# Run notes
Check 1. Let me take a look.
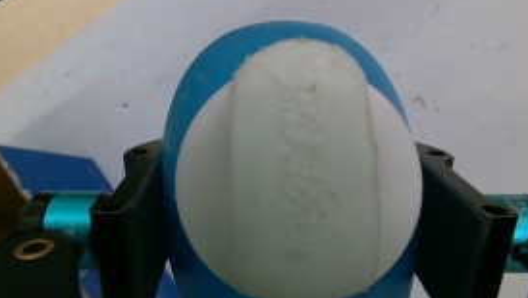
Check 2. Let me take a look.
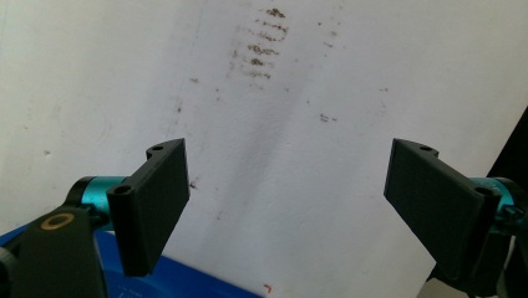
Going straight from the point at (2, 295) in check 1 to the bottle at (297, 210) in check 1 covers 5cm.
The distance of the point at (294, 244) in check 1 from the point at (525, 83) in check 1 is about 43cm.
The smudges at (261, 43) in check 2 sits 24cm from the camera.
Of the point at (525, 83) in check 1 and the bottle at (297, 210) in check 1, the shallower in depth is the bottle at (297, 210) in check 1.
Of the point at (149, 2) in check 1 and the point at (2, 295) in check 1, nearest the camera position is the point at (2, 295) in check 1.
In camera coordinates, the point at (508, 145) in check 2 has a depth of 25cm.
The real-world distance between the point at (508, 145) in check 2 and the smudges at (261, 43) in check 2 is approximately 25cm.
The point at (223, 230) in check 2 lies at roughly 28cm from the camera.
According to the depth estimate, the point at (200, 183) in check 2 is 27cm from the camera.
